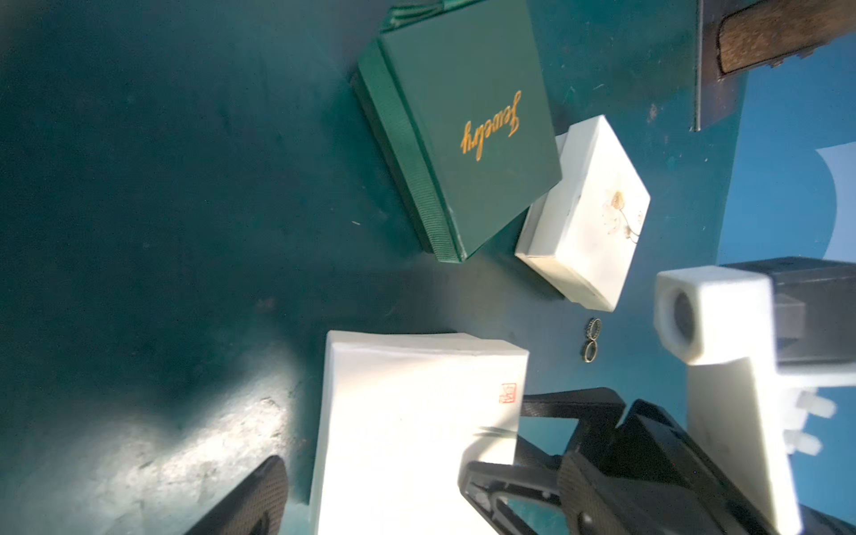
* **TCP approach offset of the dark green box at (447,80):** 0.074 metres
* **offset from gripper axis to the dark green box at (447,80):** 0.009 metres to the right, then 0.101 metres up
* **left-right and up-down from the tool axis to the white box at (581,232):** 0.094 metres to the right, then 0.033 metres up
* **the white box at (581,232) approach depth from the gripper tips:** 0.110 metres
